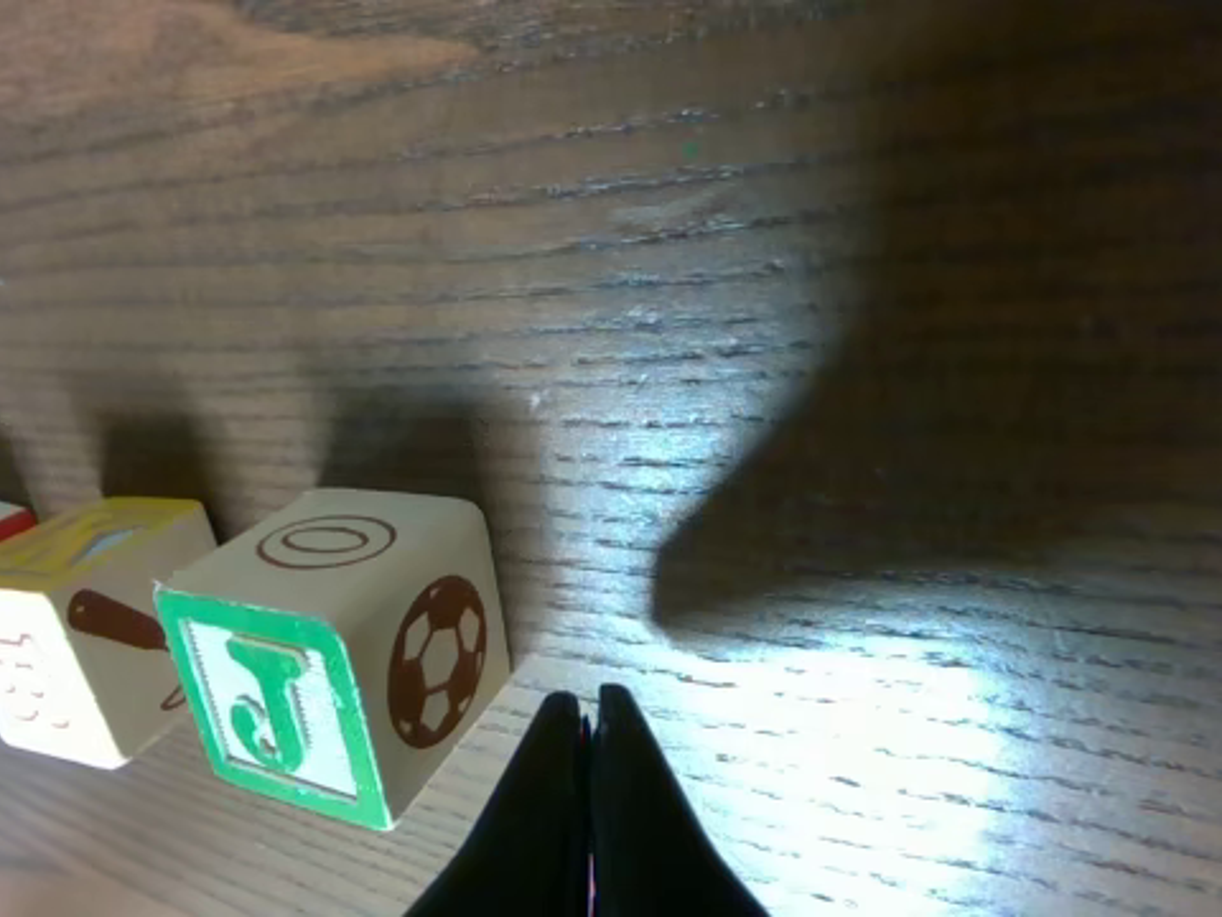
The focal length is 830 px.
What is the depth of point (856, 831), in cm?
10.5
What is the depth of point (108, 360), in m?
0.131
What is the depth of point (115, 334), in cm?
12.8
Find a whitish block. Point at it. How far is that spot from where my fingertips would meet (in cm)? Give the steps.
Where the fingertips would meet: at (571, 758), depth ≈ 9.5 cm
Whitish block: at (334, 615), depth ≈ 8.8 cm
Ahead = object depth - fingertip depth = 8.8 - 9.5 = -0.7 cm
Right of the fingertips ≈ -2.5 cm
Down from the fingertips ≈ -1.8 cm
Distance = √(ahead² + right² + down²) = √((-0.7)² + (-2.5)² + (-1.8)²) = 3.2 cm
